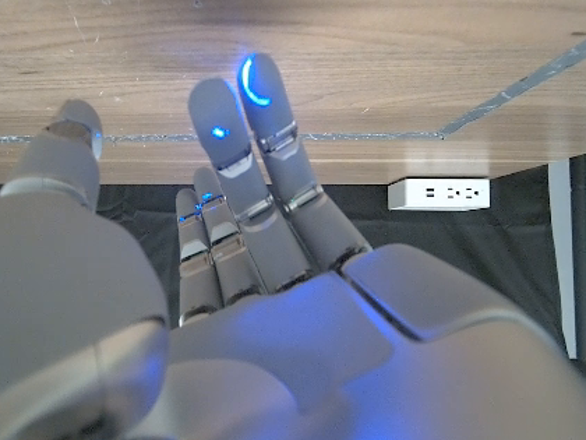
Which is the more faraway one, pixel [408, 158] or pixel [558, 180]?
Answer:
Pixel [558, 180].
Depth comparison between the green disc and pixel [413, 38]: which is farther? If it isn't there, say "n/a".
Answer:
n/a
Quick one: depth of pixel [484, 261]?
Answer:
About 61.7 centimeters.
